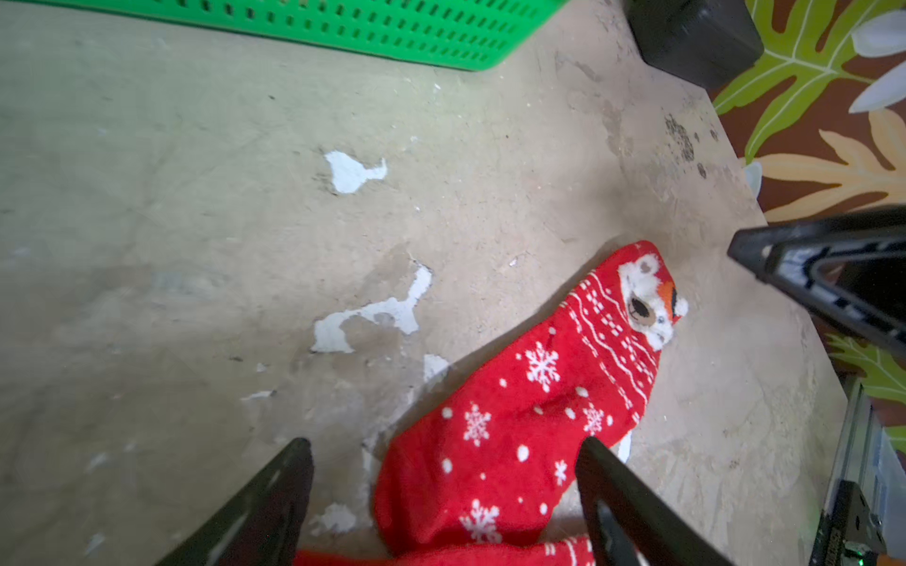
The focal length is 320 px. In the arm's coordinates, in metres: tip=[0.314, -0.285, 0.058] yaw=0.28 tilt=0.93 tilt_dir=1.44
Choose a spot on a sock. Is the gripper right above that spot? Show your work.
Sock: pixel (476, 476)
Going straight down, the gripper lands at: (403, 443)
Gap right in the image ≈ 0.033 m
Gap up in the image ≈ -0.013 m
Image right, in the arm's axes = (cos(yaw), sin(yaw)) = (cos(0.28), sin(0.28)) = (0.961, 0.276)
Image up, in the arm's axes = (-sin(yaw), cos(yaw)) = (-0.276, 0.961)
Move = gap right * image right + gap up * image up = 0.033 * (0.961, 0.276) + (-0.013) * (-0.276, 0.961) = (0.035, -0.003) m
Target = tip + move = (0.314, -0.285) + (0.035, -0.003) = (0.349, -0.288) m
Distance to move = sqrt(0.035^2 + (-0.003)^2) = 0.035 m
Lined up (within 0.02 m)? 0.035 >= 0.02, so no
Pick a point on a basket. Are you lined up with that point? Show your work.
Basket: pixel (464, 34)
Going straight down, the gripper lands at: (403, 443)
Gap right in the image ≈ 0.013 m
Gap up in the image ≈ 0.191 m
Image right, in the arm's axes = (cos(yaw), sin(yaw)) = (cos(0.28), sin(0.28)) = (0.961, 0.276)
Image up, in the arm's axes = (-sin(yaw), cos(yaw)) = (-0.276, 0.961)
Move = gap right * image right + gap up * image up = 0.013 * (0.961, 0.276) + 0.191 * (-0.276, 0.961) = (-0.040, 0.187) m
Target = tip + move = (0.314, -0.285) + (-0.040, 0.187) = (0.274, -0.098) m
Distance to move = sqrt((-0.040)^2 + 0.187^2) = 0.191 m
Lined up (within 0.02 m)? 0.191 >= 0.02, so no
